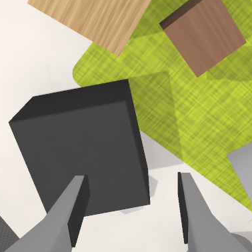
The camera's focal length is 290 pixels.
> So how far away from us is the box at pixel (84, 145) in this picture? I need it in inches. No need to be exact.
Depth: 8 in.
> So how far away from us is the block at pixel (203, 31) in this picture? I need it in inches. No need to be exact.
Depth: 7 in.
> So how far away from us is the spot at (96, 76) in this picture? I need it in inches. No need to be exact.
Depth: 10 in.
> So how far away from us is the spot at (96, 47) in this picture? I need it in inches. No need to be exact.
Depth: 9 in.
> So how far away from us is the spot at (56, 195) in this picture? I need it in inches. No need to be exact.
Depth: 9 in.
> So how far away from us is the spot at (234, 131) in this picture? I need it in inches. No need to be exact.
Depth: 10 in.
